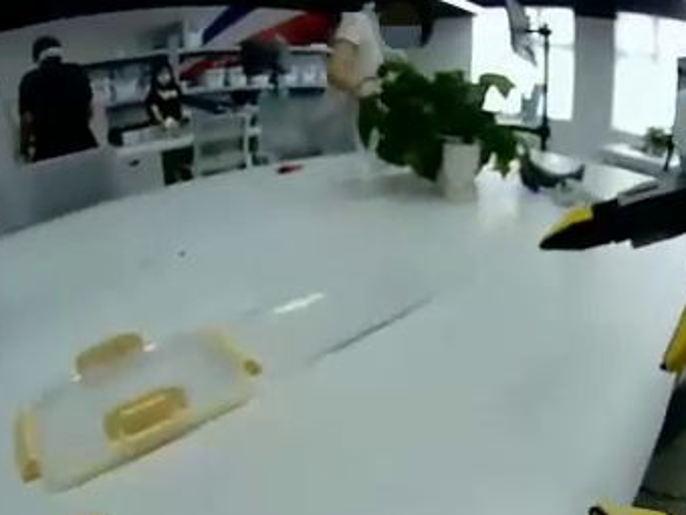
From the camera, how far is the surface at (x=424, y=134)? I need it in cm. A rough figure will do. 83
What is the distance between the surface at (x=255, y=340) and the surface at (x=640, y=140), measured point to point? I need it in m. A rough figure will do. 5.31
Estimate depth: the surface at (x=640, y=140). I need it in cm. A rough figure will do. 402
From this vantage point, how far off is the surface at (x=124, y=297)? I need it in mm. 466
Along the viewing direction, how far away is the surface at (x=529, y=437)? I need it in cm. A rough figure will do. 25
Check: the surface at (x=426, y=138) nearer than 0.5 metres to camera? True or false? False.
